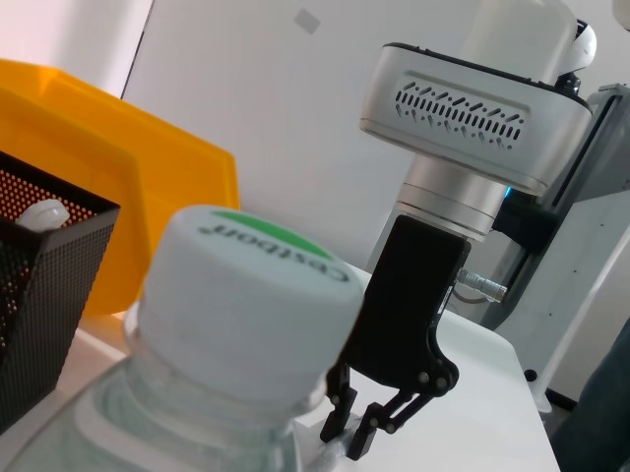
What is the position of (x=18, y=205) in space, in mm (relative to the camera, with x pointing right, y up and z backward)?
(-145, 17, -303)

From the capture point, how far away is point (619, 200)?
182.9cm

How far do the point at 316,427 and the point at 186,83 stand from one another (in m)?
0.555

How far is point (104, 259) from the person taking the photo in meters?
0.372

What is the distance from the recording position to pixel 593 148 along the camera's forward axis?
1.854 m

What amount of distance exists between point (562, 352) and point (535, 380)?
122 millimetres

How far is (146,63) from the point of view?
0.804m

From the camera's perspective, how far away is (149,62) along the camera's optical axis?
0.803 m

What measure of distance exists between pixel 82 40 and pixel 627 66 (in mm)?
2193

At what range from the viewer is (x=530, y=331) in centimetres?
194.8

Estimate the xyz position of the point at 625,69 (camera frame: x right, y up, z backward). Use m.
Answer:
(1.188, 0.636, -2.268)

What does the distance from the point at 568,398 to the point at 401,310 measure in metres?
2.697

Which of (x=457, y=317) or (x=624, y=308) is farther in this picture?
(x=624, y=308)

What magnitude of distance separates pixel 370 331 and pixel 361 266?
49.4 centimetres

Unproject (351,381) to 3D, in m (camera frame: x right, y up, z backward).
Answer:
(0.035, -0.113, -0.476)

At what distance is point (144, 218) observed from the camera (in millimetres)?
358

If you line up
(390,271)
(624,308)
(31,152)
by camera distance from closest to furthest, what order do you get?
(390,271)
(31,152)
(624,308)

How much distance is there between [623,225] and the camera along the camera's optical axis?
1.832m

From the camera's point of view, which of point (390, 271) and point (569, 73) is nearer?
point (390, 271)

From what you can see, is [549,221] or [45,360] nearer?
[45,360]

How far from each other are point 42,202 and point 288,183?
577 mm

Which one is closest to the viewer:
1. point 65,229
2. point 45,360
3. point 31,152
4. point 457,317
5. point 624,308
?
point 65,229

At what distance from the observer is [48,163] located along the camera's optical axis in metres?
0.377
